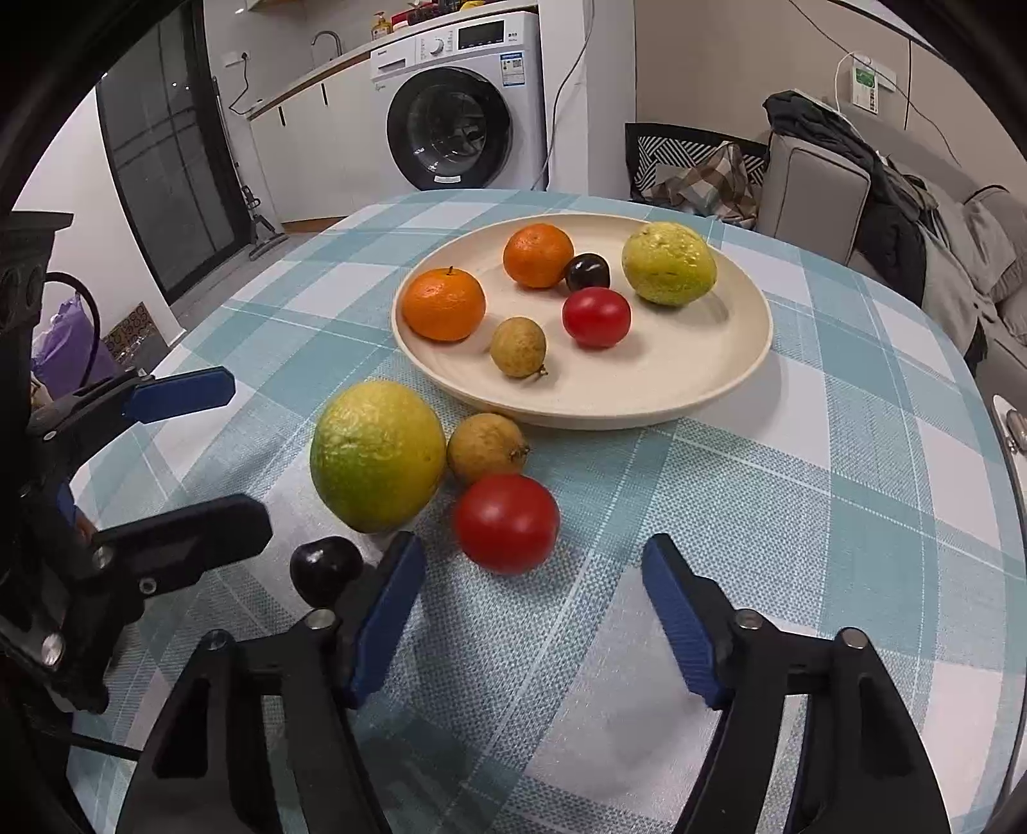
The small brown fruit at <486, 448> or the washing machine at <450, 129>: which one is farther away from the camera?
washing machine

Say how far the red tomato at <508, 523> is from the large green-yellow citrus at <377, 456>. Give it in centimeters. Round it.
5

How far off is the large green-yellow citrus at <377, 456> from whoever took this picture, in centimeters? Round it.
12

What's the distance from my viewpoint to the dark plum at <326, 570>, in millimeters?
109

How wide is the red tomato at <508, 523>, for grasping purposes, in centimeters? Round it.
3

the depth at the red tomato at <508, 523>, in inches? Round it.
4

